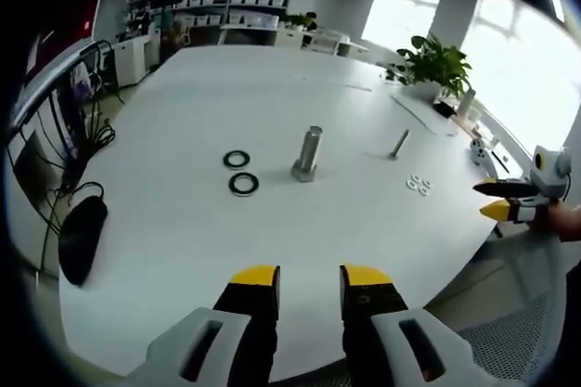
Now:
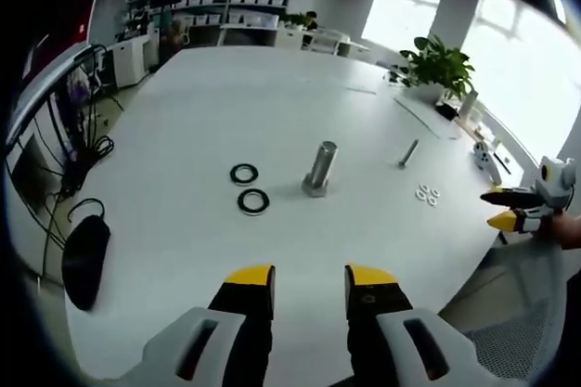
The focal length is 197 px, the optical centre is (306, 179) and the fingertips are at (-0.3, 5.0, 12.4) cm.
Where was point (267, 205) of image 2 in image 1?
[256, 187]
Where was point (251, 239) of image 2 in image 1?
[239, 219]
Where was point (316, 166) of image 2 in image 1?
[304, 151]
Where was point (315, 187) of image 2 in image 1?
[303, 171]
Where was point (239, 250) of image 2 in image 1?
[228, 229]
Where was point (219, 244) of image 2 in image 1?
[209, 223]
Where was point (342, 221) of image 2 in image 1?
[330, 205]
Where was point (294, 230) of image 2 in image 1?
[282, 212]
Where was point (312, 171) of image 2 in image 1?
[300, 156]
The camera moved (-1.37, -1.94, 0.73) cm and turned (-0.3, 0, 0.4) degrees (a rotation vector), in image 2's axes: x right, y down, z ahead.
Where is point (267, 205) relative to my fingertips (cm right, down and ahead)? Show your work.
Same point in image 1: (256, 187)
Lens distortion: small
With the camera's turn undone = (256, 187) rotated by (0.3, 0, -0.4) degrees = (256, 186)
Shift in y = 186 − 205 = -19 px
Pixels from centre = 186 − 179 = 7 px
Depth = (focal length × move down − pixels from centre × move ahead) ÷ shift = (197 × (-1.94) − 7 × 0.73) ÷ (-19) = (-382.18 − 5.11) ÷ (-19) = -387.29 ÷ (-19) = 20.4 cm
Right of the camera = (x − centre x) × depth ÷ focal length = (267 − 306) × 20.4 ÷ 197 = -4.0 cm
Down from the camera = (y − centre y) × depth ÷ focal length = (205 − 179) × 20.4 ÷ 197 = 2.7 cm
Offset = (right, down, depth) − fingertips = (-4.0, 2.7, 20.4) − (-0.3, 5.0, 12.4) = (-3.7, -2.3, 8.0) cm
Between the fingers? no
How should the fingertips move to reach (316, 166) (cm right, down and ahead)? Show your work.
Same point in image 1: (304, 151)
Lens distortion: small
With the camera's turn undone = (304, 151) rotated by (0.3, 0, -0.4) degrees = (304, 150)
Shift in y = 150 − 166 = -16 px
Pixels from centre = 150 − 179 = -29 px
Depth = (focal length × move down − pixels from centre × move ahead) ÷ shift = (197 × (-1.94) − (-29) × 0.73) ÷ (-16) = (-382.18 − (-21.17)) ÷ (-16) = -361.01 ÷ (-16) = 22.6 cm
Right of the camera = (x − centre x) × depth ÷ focal length = (316 − 306) × 22.6 ÷ 197 = 1.1 cm
Down from the camera = (y − centre y) × depth ÷ focal length = (166 − 179) × 22.6 ÷ 197 = -1.5 cm
Offset = (right, down, depth) − fingertips = (1.1, -1.5, 22.6) − (-0.3, 5.0, 12.4) = (1.4, -6.5, 10.2) cm
Between the fingers? no
